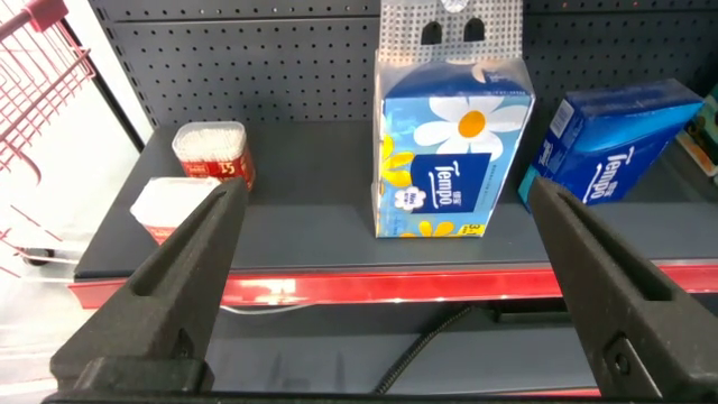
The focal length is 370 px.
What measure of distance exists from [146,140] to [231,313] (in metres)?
0.392

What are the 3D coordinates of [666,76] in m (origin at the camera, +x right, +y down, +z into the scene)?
(0.476, -0.192, 0.580)

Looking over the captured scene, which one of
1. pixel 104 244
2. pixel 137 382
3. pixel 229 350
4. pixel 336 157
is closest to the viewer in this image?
pixel 137 382

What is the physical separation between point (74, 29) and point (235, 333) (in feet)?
1.912

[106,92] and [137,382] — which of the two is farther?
[106,92]

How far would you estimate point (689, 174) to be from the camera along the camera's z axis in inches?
21.56

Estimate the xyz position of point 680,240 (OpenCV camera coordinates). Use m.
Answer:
(0.405, 0.052, 0.471)

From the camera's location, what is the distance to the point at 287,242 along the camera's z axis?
460mm

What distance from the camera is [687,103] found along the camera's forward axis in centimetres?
40.1

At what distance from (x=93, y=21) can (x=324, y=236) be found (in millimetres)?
446

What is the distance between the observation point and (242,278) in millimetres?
430

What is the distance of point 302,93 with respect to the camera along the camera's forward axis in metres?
0.586

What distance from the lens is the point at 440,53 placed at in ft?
1.103

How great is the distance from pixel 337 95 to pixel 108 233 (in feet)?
1.223

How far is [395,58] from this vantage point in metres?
0.340

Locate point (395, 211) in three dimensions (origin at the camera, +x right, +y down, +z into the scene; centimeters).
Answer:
(3.9, 1.3, 41.8)

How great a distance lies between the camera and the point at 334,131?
0.604m

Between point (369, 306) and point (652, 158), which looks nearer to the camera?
point (652, 158)

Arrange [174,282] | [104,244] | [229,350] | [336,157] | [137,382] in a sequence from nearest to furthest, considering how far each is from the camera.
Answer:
[137,382] < [174,282] < [104,244] < [336,157] < [229,350]

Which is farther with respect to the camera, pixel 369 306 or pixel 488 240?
pixel 369 306

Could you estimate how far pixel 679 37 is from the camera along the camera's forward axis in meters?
0.536

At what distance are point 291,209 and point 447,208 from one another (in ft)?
0.673

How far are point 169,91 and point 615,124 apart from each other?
606 millimetres
